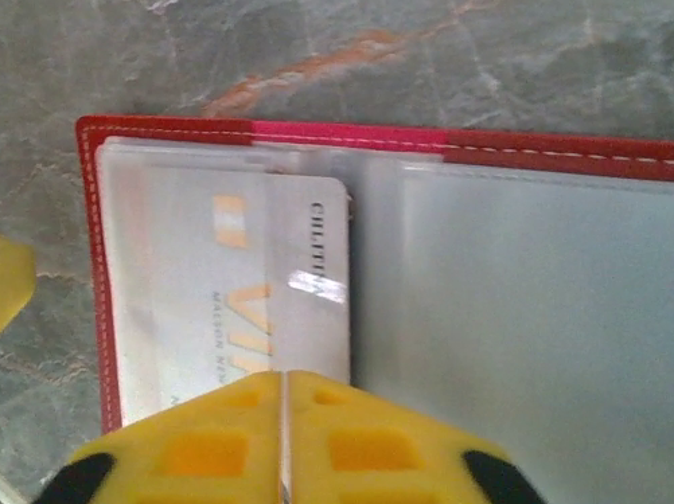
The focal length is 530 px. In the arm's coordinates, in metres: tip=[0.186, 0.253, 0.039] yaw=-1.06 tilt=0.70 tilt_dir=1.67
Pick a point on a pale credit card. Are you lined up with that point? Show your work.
Pale credit card: pixel (238, 282)
Where the gripper would land if it went straight down: (341, 354)
Error right in the image ~ -0.025 m
Error up in the image ~ 0.011 m
Image right, in the arm's axes = (cos(yaw), sin(yaw)) = (cos(-1.06), sin(-1.06)) = (0.489, -0.872)
Image up, in the arm's axes = (-sin(yaw), cos(yaw)) = (0.872, 0.489)
Move = error right * image right + error up * image up = -0.025 * (0.489, -0.872) + 0.011 * (0.872, 0.489) = (-0.003, 0.027) m
New position = tip + move = (0.186, 0.253) + (-0.003, 0.027) = (0.183, 0.280) m
Length of the move = sqrt((-0.003)**2 + 0.027**2) = 0.027 m
Lined up (within 0.02 m)? 0.027 >= 0.02, so no
